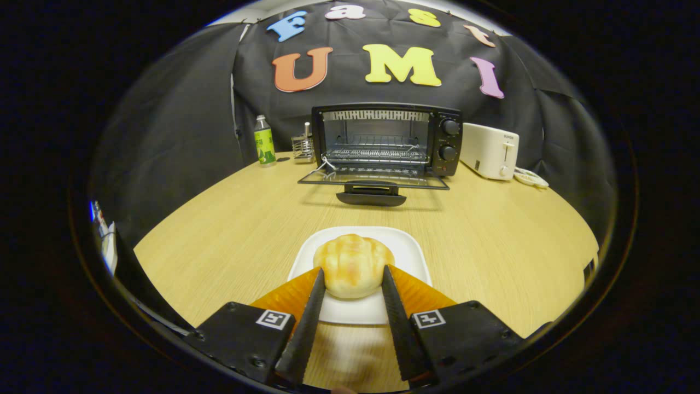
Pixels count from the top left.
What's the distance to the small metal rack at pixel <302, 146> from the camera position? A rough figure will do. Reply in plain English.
The depth of the small metal rack at pixel <302, 146> is 52 centimetres.
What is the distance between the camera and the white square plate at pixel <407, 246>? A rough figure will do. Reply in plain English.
The white square plate at pixel <407, 246> appears at a camera distance of 20 centimetres.
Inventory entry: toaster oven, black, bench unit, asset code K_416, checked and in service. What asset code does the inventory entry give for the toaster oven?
K_416
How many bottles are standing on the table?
Just one
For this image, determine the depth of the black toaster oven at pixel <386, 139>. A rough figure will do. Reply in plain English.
In this image, the depth of the black toaster oven at pixel <386, 139> is roughly 56 centimetres.
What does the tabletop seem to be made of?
It seems to be made of light-coloured wood or a wood-look laminate.
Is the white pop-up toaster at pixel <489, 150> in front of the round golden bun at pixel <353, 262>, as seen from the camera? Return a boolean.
false
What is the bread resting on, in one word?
Plate
